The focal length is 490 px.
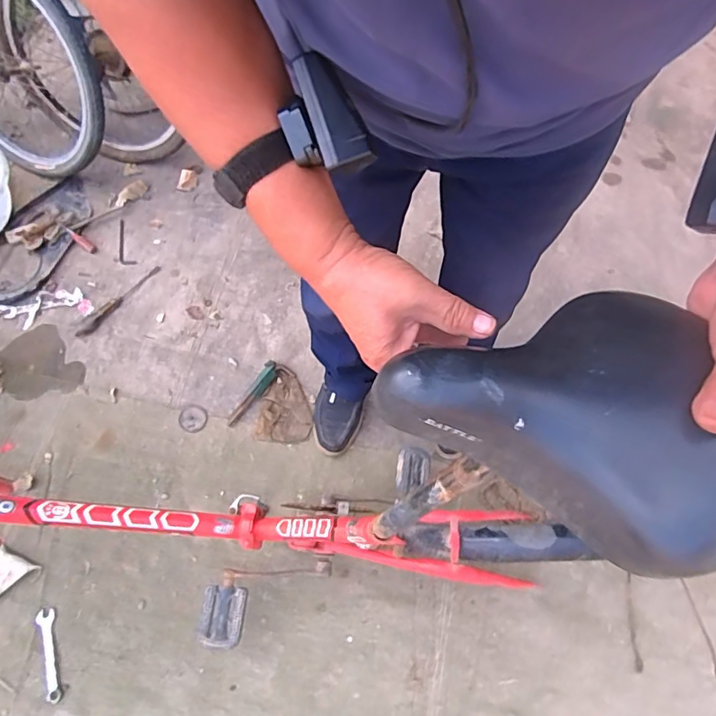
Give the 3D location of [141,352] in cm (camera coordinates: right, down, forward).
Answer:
(-48.5, -1.1, 110.8)

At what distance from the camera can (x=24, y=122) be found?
1.29 m

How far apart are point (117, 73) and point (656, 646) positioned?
1.66 meters

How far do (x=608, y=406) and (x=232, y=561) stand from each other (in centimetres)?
83.3

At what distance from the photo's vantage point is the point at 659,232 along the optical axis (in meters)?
1.31

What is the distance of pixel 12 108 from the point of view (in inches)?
52.19

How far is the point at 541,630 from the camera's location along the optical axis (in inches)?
36.01

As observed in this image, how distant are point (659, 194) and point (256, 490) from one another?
1327 millimetres

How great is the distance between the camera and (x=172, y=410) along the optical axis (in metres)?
1.07

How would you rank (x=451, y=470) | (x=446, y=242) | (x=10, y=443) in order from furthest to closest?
1. (x=10, y=443)
2. (x=446, y=242)
3. (x=451, y=470)

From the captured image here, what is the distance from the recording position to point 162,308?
1.13 meters

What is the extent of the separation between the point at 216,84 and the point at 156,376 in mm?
905

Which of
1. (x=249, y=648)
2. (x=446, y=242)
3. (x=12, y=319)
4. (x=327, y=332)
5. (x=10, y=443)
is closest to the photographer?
(x=446, y=242)

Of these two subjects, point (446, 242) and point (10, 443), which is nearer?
point (446, 242)

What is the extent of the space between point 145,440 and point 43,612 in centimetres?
34.5

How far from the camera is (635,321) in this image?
34.8 cm

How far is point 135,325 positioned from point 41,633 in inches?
24.29

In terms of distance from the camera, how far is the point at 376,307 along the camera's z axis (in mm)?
328

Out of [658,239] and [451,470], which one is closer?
[451,470]

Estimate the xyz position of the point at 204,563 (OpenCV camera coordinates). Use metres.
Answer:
(-0.294, 0.394, 0.942)

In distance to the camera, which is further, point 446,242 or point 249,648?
point 249,648

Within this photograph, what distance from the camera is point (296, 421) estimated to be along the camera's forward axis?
41.67 inches

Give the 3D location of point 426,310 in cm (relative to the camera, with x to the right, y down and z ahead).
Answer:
(4.6, -3.2, 32.8)
